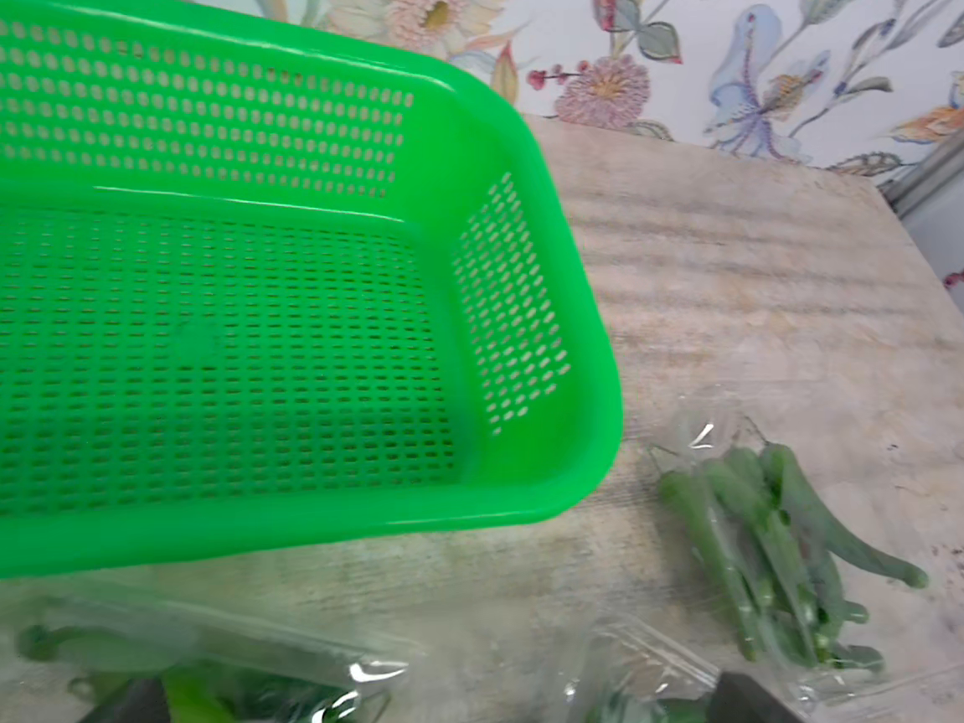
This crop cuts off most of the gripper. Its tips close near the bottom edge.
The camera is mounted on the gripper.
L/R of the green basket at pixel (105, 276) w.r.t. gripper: Left
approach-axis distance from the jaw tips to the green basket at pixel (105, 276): 9 inches
